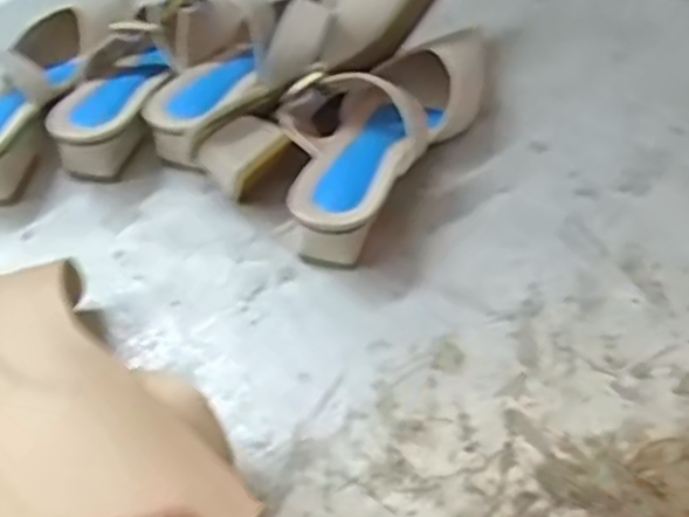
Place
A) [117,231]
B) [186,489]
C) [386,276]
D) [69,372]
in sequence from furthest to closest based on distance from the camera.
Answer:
[117,231] → [386,276] → [69,372] → [186,489]

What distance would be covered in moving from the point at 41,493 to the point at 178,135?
26.3 cm

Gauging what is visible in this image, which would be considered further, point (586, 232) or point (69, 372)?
point (586, 232)

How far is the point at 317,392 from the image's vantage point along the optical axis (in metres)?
0.486

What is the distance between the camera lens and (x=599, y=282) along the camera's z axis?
512 mm

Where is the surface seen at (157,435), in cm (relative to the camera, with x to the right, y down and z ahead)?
(-9.3, 8.8, 42.2)

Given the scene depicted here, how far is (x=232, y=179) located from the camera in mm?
568

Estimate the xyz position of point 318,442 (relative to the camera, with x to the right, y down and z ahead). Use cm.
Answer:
(-1.4, 10.1, 46.4)

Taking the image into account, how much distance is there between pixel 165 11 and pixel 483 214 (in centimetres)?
29.6

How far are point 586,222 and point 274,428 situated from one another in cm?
23.8

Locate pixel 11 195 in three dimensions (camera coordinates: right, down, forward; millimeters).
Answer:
(-237, -44, 606)

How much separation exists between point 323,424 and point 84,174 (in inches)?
10.66

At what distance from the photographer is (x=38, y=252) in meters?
0.576

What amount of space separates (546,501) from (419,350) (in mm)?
112

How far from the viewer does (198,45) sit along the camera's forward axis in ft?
2.112

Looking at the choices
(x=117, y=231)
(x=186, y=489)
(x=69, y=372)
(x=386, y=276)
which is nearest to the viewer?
(x=186, y=489)

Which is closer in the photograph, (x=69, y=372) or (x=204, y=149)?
(x=69, y=372)

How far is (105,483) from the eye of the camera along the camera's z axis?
408 mm

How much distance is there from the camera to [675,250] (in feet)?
1.723

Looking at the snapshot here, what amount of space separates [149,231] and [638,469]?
34.5 centimetres

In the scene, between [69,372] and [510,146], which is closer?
[69,372]

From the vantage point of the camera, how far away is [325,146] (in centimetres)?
57.4

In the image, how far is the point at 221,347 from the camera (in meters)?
0.512
